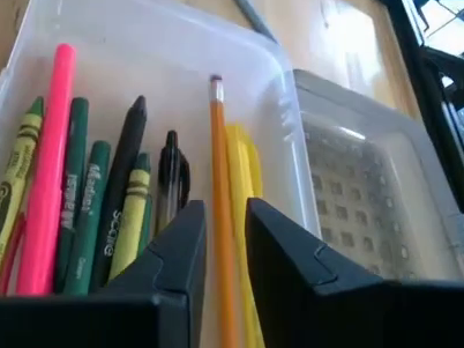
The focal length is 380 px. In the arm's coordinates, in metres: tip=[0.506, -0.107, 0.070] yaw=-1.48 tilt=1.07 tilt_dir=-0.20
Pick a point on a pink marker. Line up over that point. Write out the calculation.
Pink marker: pixel (47, 172)
Spot straight below the gripper: (142, 274)
Gap right in the image ≈ -0.047 m
Gap up in the image ≈ 0.028 m
Image right, in the arm's axes = (cos(yaw), sin(yaw)) = (cos(-1.48), sin(-1.48)) = (0.091, -0.996)
Image up, in the arm's axes = (-sin(yaw), cos(yaw)) = (0.996, 0.091)
Move = gap right × image right + gap up × image up = -0.047 × (0.091, -0.996) + 0.028 × (0.996, 0.091) = (0.024, 0.049) m
Target = tip + move = (0.506, -0.107) + (0.024, 0.049) = (0.530, -0.058) m
Length of the move = √(0.024² + 0.049²) = 0.055 m
Lined up before moving (within 0.02 m)? 0.055 ≥ 0.02, so no
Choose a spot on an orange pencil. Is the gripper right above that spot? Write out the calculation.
Orange pencil: pixel (217, 149)
Spot straight below the gripper: (142, 274)
Gap right in the image ≈ 0.031 m
Gap up in the image ≈ 0.067 m
Image right, in the arm's axes = (cos(yaw), sin(yaw)) = (cos(-1.48), sin(-1.48)) = (0.091, -0.996)
Image up, in the arm's axes = (-sin(yaw), cos(yaw)) = (0.996, 0.091)
Move = gap right × image right + gap up × image up = 0.031 × (0.091, -0.996) + 0.067 × (0.996, 0.091) = (0.070, -0.025) m
Target = tip + move = (0.506, -0.107) + (0.070, -0.025) = (0.576, -0.132) m
Length of the move = √(0.070² + (-0.025)²) = 0.074 m
Lined up (within 0.02 m)? 0.074 ≥ 0.02, so no
